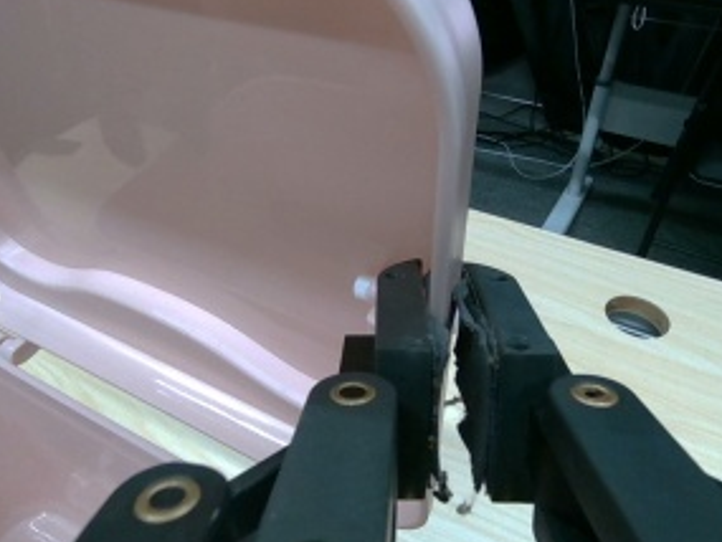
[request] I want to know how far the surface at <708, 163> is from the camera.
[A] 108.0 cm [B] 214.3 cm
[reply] A
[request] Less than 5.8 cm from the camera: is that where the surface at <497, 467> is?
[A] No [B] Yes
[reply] A
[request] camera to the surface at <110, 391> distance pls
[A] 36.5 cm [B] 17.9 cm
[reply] A
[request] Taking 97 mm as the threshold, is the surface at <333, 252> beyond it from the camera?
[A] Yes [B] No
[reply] A
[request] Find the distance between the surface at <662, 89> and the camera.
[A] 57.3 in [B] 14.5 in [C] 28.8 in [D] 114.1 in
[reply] A
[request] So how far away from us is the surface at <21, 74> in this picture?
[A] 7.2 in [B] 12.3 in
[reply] A
